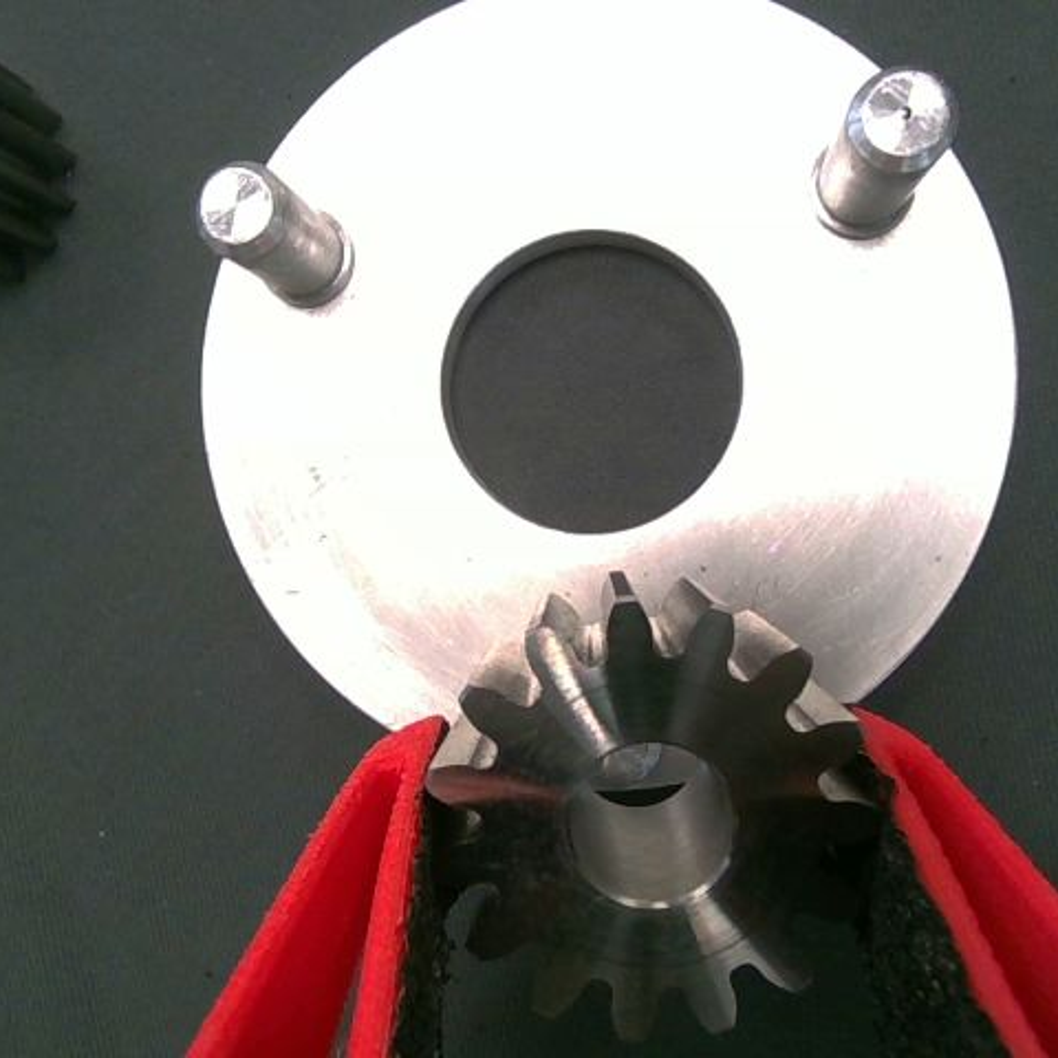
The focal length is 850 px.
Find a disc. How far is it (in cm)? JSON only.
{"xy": [380, 552], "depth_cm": 14.6}
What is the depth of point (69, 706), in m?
0.158
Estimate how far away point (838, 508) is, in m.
0.138
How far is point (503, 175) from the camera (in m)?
0.142
